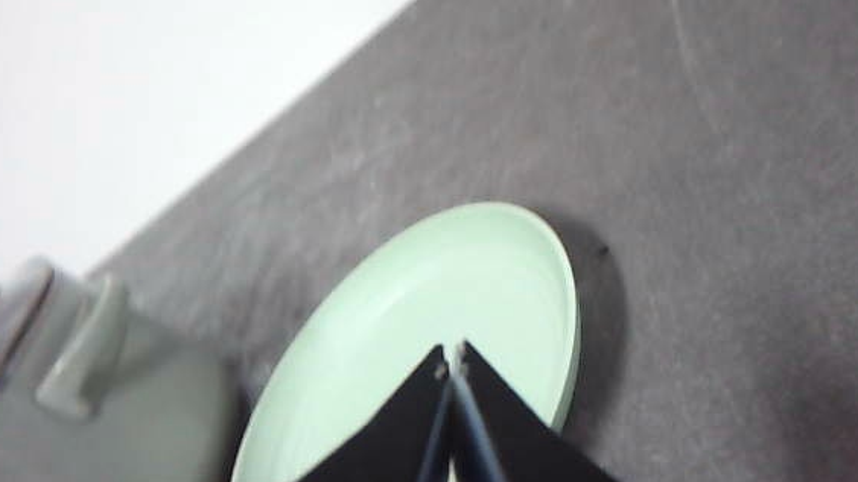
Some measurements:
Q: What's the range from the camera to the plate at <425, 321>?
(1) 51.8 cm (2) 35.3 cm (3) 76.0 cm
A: 2
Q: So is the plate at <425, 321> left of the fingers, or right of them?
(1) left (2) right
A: 1
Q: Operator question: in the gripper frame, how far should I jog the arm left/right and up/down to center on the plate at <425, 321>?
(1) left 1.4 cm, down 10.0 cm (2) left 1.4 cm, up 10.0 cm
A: 1
